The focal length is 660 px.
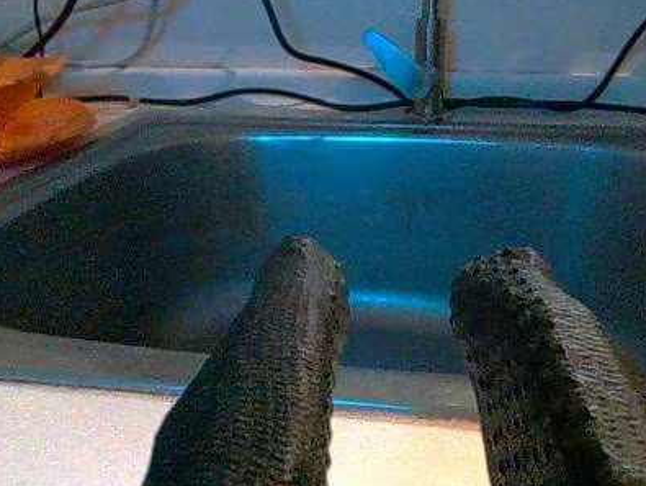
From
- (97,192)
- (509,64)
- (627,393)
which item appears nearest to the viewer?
(627,393)

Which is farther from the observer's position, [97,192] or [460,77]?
[460,77]

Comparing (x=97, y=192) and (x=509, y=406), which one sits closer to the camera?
(x=509, y=406)

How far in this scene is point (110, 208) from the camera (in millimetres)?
483

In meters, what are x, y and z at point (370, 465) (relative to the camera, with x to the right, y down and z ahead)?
(0.013, 0.062, 0.186)

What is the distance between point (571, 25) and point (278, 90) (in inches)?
10.46

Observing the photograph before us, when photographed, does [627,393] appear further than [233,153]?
No

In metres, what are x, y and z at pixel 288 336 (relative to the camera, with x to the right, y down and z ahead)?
(-0.004, 0.010, 0.074)

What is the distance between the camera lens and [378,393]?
20.9 cm

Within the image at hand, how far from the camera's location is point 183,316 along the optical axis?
553 mm

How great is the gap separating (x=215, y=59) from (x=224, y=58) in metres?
0.010

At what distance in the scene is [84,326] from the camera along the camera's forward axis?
17.80 inches

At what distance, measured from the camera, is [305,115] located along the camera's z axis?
580mm

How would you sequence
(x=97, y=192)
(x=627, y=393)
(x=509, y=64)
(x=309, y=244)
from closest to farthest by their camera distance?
1. (x=627, y=393)
2. (x=309, y=244)
3. (x=97, y=192)
4. (x=509, y=64)

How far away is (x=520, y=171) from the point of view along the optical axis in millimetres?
499

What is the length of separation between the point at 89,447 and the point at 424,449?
97mm

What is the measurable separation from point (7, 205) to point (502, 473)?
401 mm

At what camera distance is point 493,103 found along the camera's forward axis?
574 mm

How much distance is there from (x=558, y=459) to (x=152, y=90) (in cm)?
63.1

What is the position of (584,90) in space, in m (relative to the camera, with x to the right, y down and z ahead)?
(0.227, -0.132, 0.553)

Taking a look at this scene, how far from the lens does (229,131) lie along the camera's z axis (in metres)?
0.552

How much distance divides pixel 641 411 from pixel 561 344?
10 millimetres

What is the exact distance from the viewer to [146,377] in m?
0.223
